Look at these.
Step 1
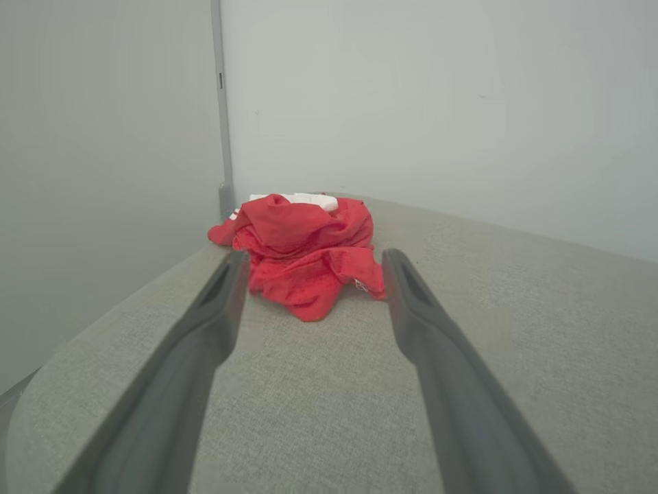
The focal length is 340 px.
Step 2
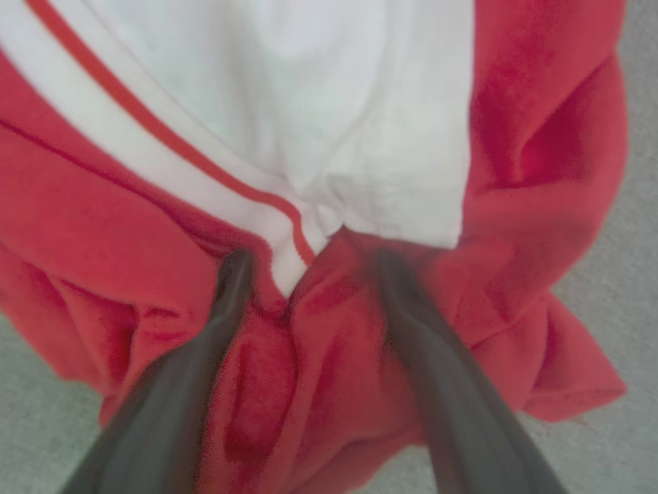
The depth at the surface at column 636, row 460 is 12.9 centimeters.
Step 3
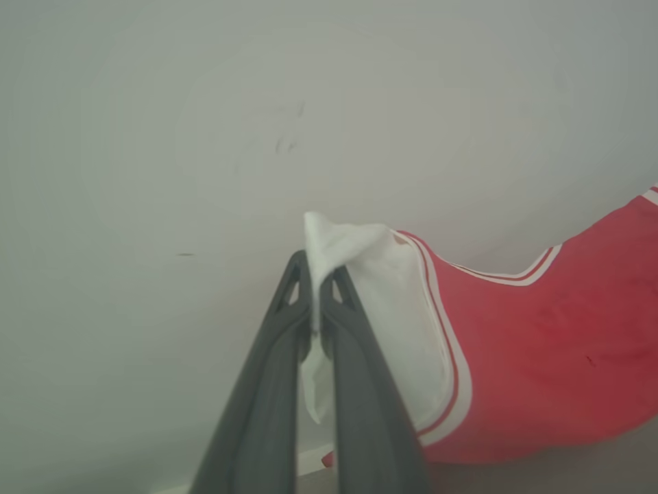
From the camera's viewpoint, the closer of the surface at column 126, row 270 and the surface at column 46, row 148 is the surface at column 46, row 148.
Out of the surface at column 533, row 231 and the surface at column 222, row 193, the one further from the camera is the surface at column 533, row 231.
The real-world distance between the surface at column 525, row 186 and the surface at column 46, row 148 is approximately 47.6 centimeters.
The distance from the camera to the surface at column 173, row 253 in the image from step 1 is 82.5 centimeters.
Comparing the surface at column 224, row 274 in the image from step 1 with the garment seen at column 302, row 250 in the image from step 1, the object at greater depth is the garment seen at column 302, row 250 in the image from step 1.
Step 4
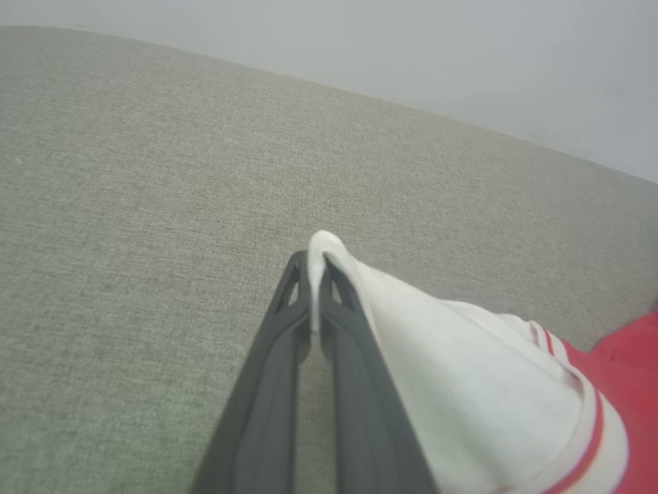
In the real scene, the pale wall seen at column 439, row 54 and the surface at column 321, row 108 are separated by 33.7 centimeters, point to point.
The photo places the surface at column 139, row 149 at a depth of 21.2 centimeters.
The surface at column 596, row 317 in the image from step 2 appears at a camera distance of 11.2 centimeters.
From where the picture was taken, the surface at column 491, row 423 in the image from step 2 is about 5.8 centimeters away.
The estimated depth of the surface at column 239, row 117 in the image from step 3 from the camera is 29.3 centimeters.
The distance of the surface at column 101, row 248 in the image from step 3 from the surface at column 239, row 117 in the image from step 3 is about 18.4 centimeters.
